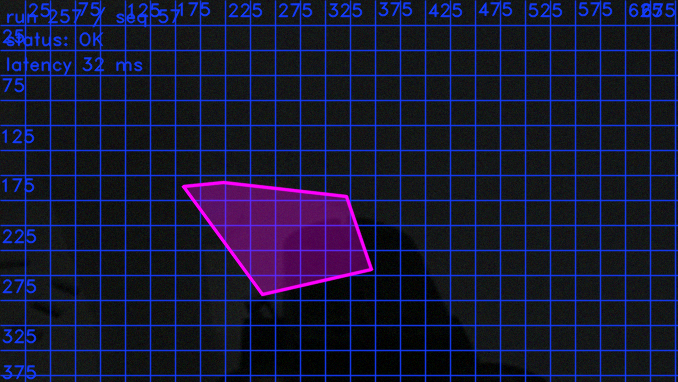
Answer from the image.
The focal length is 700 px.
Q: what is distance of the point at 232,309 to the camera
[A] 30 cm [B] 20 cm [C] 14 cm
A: C
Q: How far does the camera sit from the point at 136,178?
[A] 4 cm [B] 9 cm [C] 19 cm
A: B
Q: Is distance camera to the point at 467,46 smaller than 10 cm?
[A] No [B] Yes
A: A
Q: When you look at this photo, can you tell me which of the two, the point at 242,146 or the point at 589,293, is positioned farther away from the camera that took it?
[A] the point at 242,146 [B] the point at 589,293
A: A
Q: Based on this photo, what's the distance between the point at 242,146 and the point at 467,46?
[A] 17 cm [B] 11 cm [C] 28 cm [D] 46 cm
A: B
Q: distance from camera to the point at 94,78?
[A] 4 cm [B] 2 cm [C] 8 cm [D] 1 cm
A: C
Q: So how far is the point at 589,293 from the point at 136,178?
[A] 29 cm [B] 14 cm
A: B
